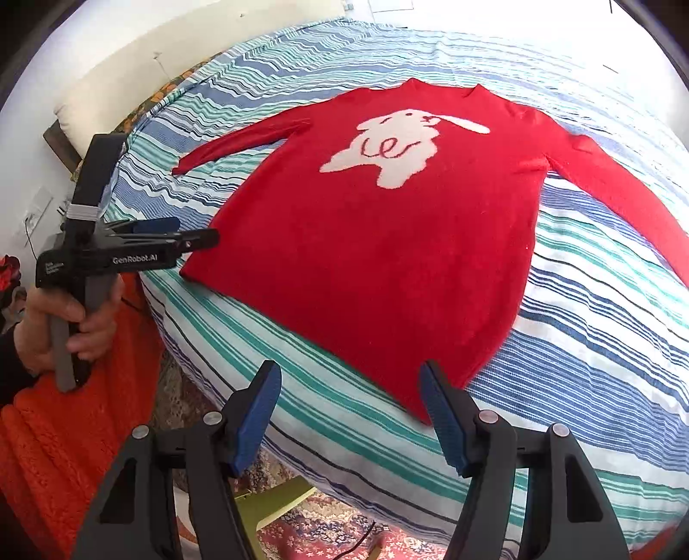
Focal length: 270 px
Is the spot at pixel (x=209, y=388) nearer the camera than the spot at pixel (x=448, y=203) is? Reply YES or NO.
Answer:
YES
What's the spatial distance between the spot at pixel (x=305, y=187) and the spot at pixel (x=517, y=399)?
Answer:
~0.27 m
Depth reading at the spot at pixel (x=213, y=371)?
Answer:
~0.18 m
